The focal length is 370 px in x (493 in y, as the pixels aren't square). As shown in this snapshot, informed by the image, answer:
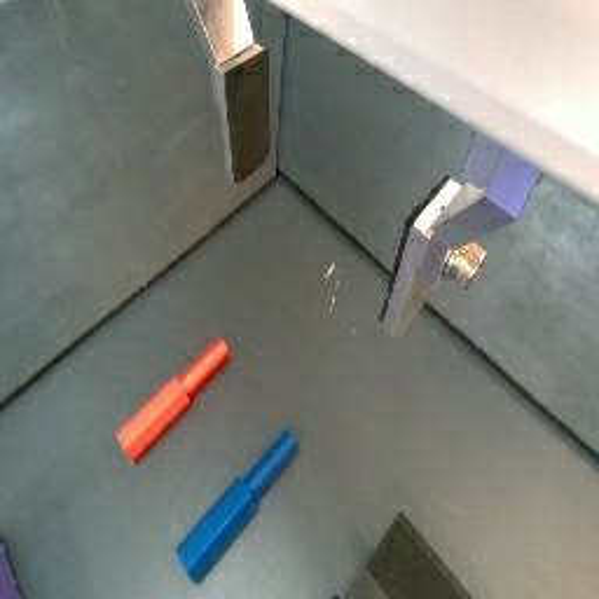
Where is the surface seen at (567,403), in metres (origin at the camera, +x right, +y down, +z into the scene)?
(0.222, 0.062, 0.293)

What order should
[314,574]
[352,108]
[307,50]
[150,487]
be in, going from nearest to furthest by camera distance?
1. [314,574]
2. [150,487]
3. [352,108]
4. [307,50]

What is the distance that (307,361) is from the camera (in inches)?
12.97

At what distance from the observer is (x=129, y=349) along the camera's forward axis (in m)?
0.335

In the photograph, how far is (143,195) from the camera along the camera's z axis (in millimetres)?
355

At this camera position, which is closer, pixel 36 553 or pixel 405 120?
pixel 36 553

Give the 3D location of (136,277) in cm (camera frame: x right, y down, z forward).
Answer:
(-15.2, -1.8, 35.6)

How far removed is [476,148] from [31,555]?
33.0 cm

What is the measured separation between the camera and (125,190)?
0.346 meters

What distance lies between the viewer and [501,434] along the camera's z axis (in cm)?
29.9

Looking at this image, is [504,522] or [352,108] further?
[352,108]

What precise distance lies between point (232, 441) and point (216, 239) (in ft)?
0.564

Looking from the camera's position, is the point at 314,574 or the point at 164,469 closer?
the point at 314,574

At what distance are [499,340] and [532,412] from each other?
2.02 inches

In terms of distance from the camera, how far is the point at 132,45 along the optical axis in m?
0.342

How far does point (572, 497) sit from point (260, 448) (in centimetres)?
24.0

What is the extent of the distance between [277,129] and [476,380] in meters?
0.295

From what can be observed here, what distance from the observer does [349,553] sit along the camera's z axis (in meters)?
0.259

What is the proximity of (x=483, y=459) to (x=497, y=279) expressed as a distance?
0.116 m

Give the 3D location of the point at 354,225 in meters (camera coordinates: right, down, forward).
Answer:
(0.066, -0.061, 0.389)

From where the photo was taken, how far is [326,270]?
1.238 feet

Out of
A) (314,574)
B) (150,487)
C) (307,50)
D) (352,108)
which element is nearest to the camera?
(314,574)

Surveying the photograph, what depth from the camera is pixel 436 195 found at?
0.373 feet
